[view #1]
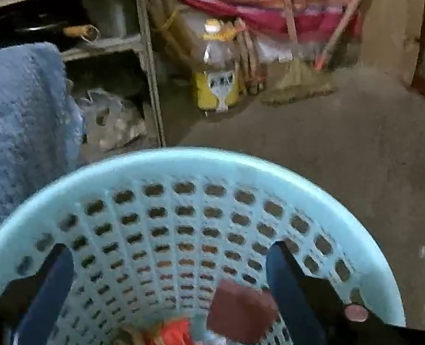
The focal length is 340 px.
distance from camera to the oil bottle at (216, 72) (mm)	1042
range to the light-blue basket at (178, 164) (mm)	241
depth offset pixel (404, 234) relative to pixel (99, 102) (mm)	-182
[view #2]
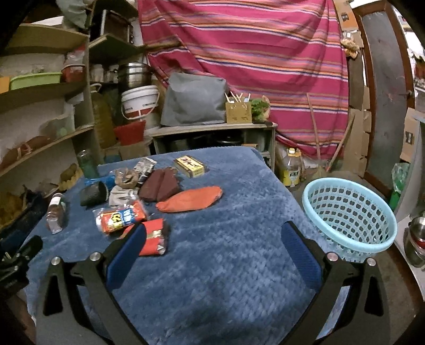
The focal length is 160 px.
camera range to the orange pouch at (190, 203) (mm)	320
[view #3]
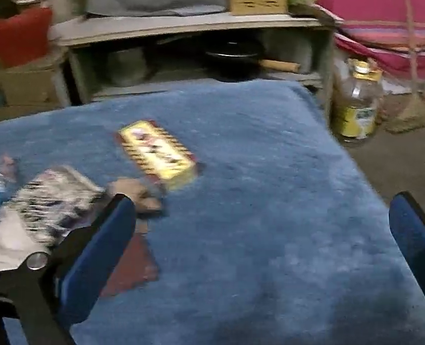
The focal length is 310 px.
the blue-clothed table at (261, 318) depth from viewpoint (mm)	225
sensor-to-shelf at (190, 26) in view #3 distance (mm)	712
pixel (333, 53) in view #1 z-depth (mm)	1364
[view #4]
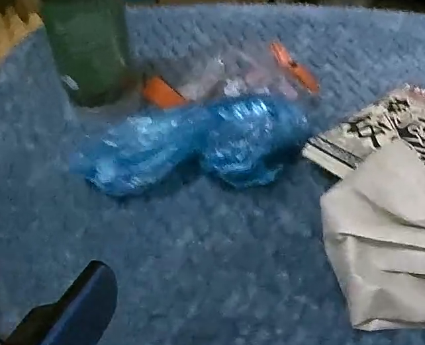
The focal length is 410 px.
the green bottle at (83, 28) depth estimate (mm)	229
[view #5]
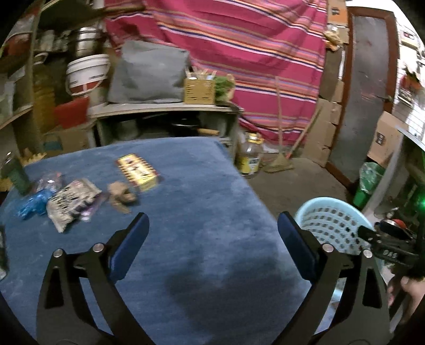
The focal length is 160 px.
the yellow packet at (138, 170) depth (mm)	322
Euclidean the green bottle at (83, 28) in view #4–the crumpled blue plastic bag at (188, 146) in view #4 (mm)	100
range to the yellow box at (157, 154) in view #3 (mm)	366
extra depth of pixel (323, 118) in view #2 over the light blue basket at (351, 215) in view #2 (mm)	881
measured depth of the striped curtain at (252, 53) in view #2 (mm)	1008
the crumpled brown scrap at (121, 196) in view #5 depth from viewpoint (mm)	234
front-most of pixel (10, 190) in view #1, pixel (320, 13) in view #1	pixel (10, 190) in view #1
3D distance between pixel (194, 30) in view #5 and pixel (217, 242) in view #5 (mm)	1182
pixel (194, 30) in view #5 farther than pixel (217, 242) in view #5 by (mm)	572
